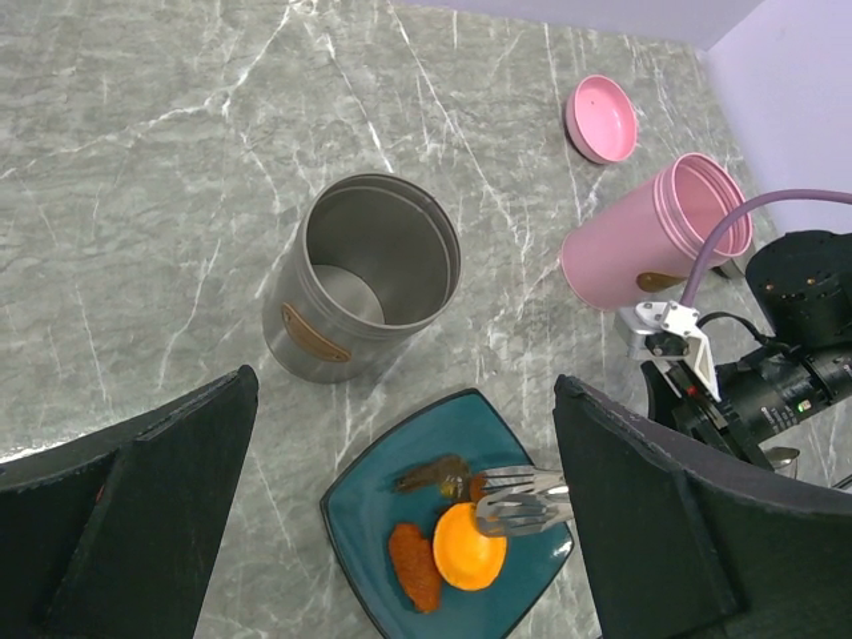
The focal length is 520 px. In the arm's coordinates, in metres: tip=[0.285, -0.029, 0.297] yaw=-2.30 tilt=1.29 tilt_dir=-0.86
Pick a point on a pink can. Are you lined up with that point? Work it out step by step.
Pink can: at (637, 249)
Going straight down, the gripper lands at: (266, 473)
Offset right in the picture ≈ 0.307 m
Offset up in the picture ≈ 0.213 m
Picture right, in the arm's axes = (cos(yaw), sin(yaw)) = (cos(-2.30), sin(-2.30)) = (-0.666, -0.746)
Picture up, in the arm's axes = (-sin(yaw), cos(yaw)) = (0.746, -0.666)
Move = offset right × picture right + offset up × picture up = 0.307 × (-0.666, -0.746) + 0.213 × (0.746, -0.666) = (-0.046, -0.371) m
Goal = tip + move = (0.285, -0.029) + (-0.046, -0.371) = (0.239, -0.400) m
Length of the move = √((-0.046)² + (-0.371)²) = 0.374 m
Lined up (within 0.02 m)? 0.374 ≥ 0.02, so no
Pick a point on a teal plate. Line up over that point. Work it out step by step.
Teal plate: at (362, 506)
Going straight down, the gripper lands at: (266, 473)
Offset right in the picture ≈ 0.072 m
Offset up in the picture ≈ -0.022 m
Picture right, in the arm's axes = (cos(yaw), sin(yaw)) = (cos(-2.30), sin(-2.30)) = (-0.666, -0.746)
Picture up, in the arm's axes = (-sin(yaw), cos(yaw)) = (0.746, -0.666)
Move = offset right × picture right + offset up × picture up = 0.072 × (-0.666, -0.746) + (-0.022) × (0.746, -0.666) = (-0.064, -0.039) m
Goal = tip + move = (0.285, -0.029) + (-0.064, -0.039) = (0.221, -0.068) m
Length of the move = √((-0.064)² + (-0.039)²) = 0.075 m
Lined up already (within 0.02 m)? 0.075 ≥ 0.02, so no
